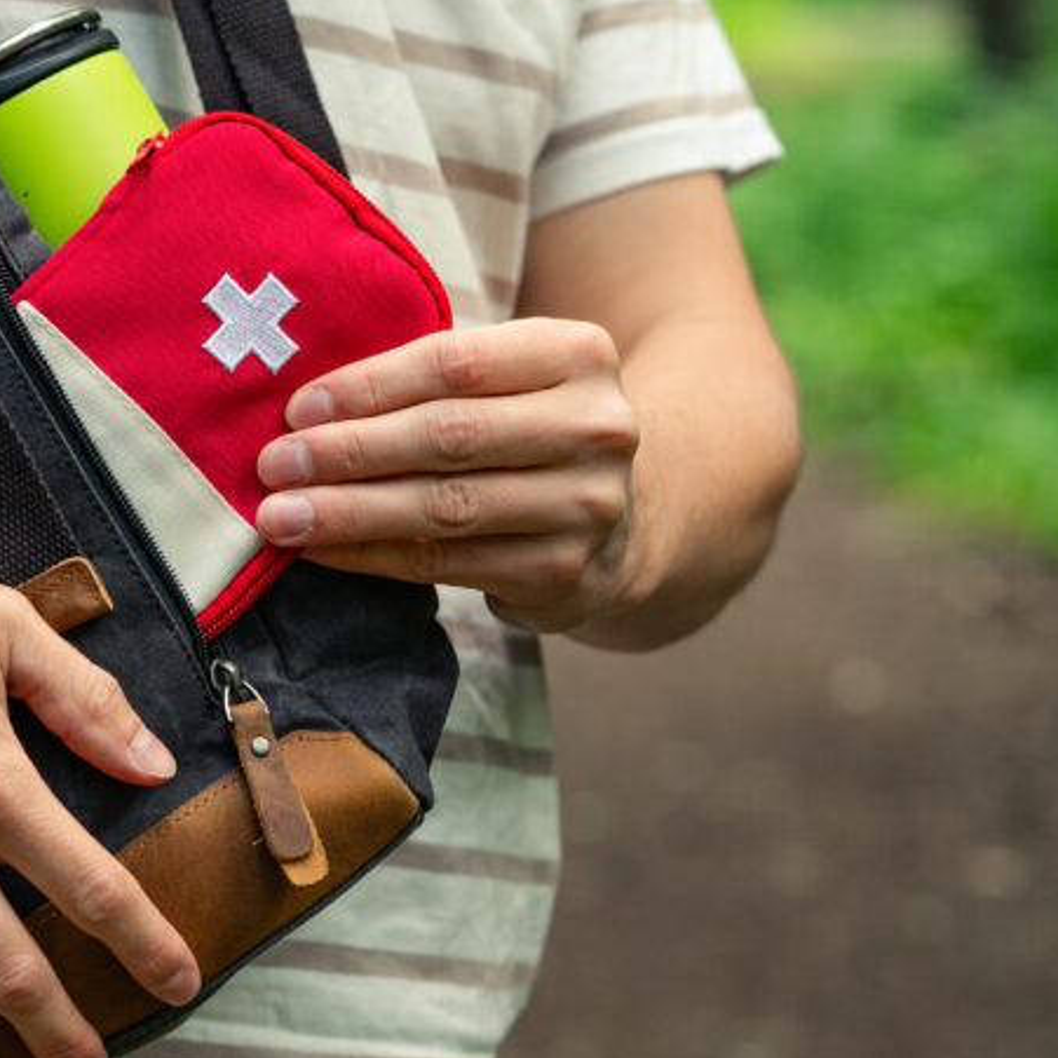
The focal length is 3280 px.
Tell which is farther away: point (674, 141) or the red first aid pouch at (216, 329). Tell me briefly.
Point (674, 141), by depth.

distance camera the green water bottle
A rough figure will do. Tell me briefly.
Roughly 1.01 metres from the viewpoint.

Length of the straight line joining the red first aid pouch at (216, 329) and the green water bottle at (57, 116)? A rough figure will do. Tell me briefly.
That's roughly 0.09 metres.

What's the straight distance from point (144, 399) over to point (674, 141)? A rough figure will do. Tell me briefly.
0.34 metres

